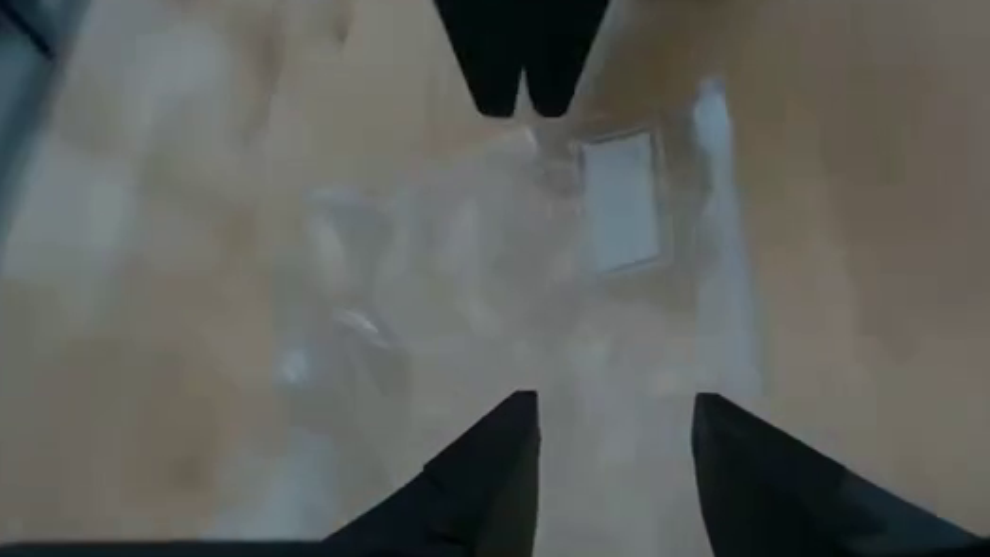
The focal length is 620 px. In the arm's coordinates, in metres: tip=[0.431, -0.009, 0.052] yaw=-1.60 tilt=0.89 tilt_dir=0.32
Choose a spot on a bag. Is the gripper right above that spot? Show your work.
Bag: pixel (505, 274)
Spot straight below the gripper: (675, 477)
Offset right in the picture ≈ -0.048 m
Offset up in the picture ≈ 0.068 m
Picture right, in the arm's axes = (cos(yaw), sin(yaw)) = (cos(-1.60), sin(-1.60)) = (-0.029, -1.000)
Picture up, in the arm's axes = (-sin(yaw), cos(yaw)) = (1.000, -0.029)
Move = offset right * picture right + offset up * picture up = -0.048 * (-0.029, -1.000) + 0.068 * (1.000, -0.029) = (0.069, 0.046) m
New position = tip + move = (0.431, -0.009) + (0.069, 0.046) = (0.500, 0.037) m
Length of the move = sqrt(0.069^2 + 0.046^2) = 0.083 m
Lined up (within 0.02 m)? 0.083 >= 0.02, so no
